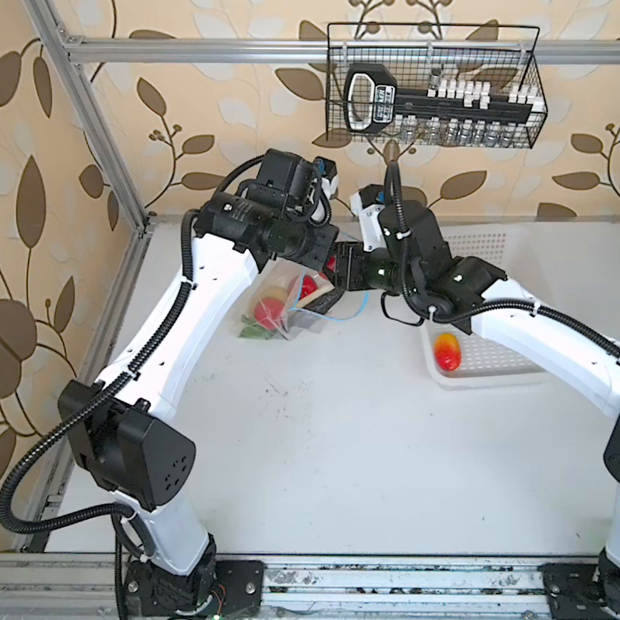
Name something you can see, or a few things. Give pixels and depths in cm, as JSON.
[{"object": "black tool in basket", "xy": [449, 113], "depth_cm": 84.4}]
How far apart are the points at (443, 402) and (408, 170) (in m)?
0.506
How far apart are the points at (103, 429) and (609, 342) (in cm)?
49.2
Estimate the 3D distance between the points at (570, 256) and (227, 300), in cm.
96.4
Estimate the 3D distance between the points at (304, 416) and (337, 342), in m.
0.162
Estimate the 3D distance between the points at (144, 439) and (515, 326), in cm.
37.4
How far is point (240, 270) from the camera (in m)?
0.521
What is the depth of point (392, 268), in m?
0.641
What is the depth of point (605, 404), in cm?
49.1
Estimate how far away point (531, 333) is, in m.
0.545
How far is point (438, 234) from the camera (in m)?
0.630
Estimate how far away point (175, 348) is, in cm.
47.2
